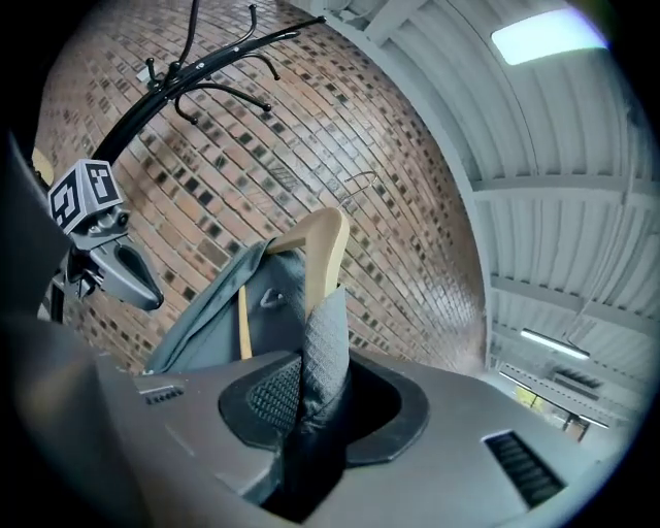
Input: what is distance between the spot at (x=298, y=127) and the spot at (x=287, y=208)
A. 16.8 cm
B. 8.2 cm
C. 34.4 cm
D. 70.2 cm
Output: C
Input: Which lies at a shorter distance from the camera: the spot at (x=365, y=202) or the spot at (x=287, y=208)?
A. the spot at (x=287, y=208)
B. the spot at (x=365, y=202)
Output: A
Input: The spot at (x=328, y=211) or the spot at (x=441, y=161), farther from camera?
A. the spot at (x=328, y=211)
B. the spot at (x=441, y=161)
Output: B
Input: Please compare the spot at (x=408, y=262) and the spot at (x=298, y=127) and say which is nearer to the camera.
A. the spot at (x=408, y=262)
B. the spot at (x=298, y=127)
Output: B
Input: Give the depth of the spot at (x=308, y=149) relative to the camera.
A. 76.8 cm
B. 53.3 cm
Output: B
